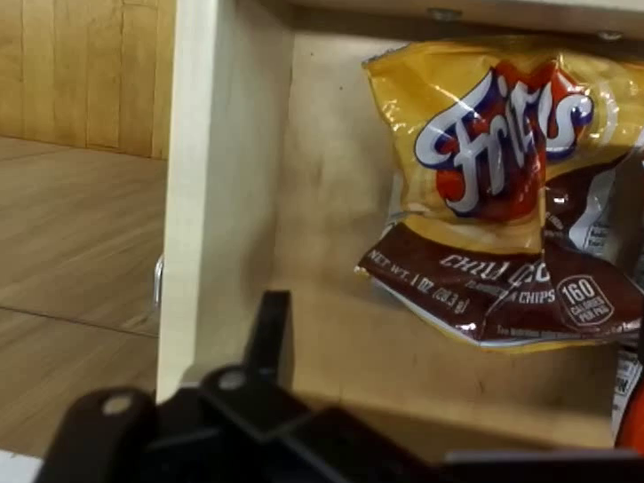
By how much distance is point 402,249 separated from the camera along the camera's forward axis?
24.4cm

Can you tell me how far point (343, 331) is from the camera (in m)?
0.302

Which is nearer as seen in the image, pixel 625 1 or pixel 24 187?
pixel 625 1

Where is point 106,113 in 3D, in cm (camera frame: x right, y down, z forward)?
(-34.8, -20.8, 106.2)

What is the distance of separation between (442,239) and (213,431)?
0.544ft

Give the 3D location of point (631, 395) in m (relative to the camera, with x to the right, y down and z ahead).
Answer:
(0.110, 0.055, 0.226)

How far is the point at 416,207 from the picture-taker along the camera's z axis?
26.2 cm

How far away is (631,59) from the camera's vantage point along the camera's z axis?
23.5 cm

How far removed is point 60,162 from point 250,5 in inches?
28.64

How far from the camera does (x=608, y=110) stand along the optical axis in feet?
0.770

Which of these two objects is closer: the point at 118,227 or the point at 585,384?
the point at 585,384

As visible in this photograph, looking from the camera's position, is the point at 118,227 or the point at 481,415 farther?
the point at 118,227

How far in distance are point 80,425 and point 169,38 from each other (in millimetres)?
991

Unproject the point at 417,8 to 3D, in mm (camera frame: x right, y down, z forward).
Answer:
(32, -78, 216)

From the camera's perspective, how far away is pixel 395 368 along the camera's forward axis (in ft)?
0.986

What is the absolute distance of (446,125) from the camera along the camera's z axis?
246mm

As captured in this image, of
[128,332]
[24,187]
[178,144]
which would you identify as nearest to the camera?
[178,144]

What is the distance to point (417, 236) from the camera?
25.6 centimetres

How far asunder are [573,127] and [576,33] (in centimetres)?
3.3

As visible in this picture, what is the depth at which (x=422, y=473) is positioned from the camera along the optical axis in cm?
8.1

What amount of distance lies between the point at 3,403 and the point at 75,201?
40.8 cm

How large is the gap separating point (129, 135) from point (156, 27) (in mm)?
176

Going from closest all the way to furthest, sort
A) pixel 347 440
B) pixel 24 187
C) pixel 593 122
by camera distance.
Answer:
pixel 347 440, pixel 593 122, pixel 24 187
